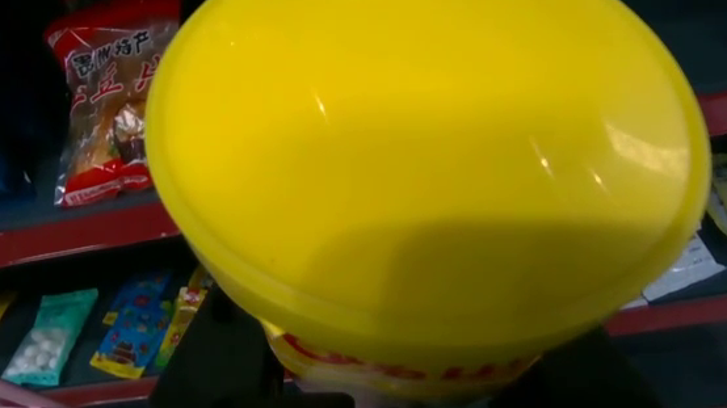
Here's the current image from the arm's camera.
[request] Which is nearer to us in this shot, the red bag at column 110, row 85 or the surface at column 690, row 378?
[reply] The red bag at column 110, row 85.
[request] Which has more distance from the camera: the surface at column 126, row 63 or the surface at column 11, row 314?
[reply] The surface at column 11, row 314 is the more distant one.
[request] I want to know how far the surface at column 133, row 274 is from the camera.
[reply] It's about 93.3 centimeters away.
[request] Estimate the distance between the camera and the surface at column 80, row 167.
[reply] Depth: 48.6 centimeters.
[request] Estimate how far from the lens the surface at column 106, row 38 is.
[reply] Maybe 52.0 centimeters.
